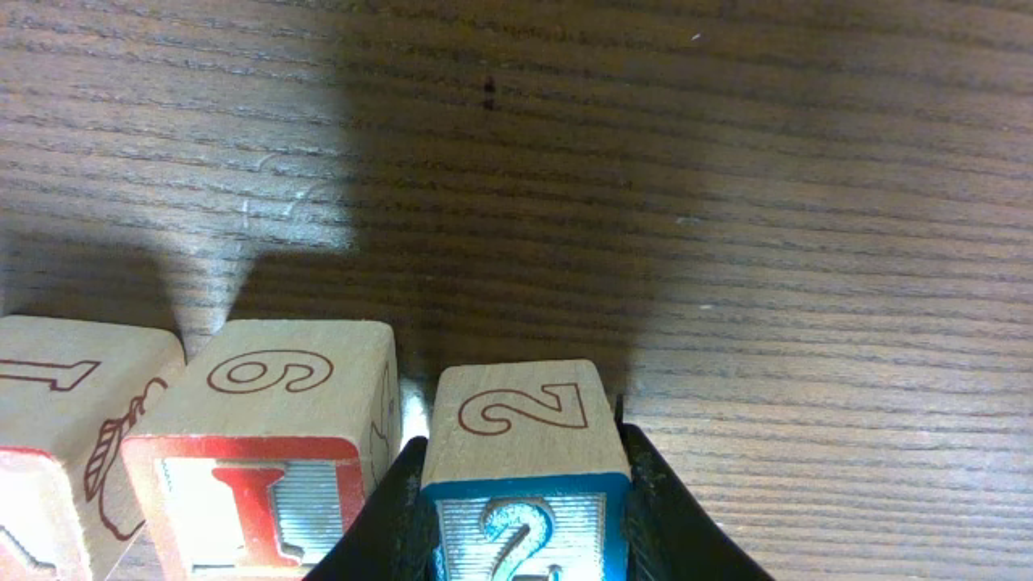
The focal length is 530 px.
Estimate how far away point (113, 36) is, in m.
0.073
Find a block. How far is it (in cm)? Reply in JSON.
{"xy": [525, 468], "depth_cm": 7.8}
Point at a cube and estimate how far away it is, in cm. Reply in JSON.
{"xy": [263, 451], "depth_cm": 6.9}
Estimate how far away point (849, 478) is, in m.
0.116
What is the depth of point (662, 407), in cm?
10.5
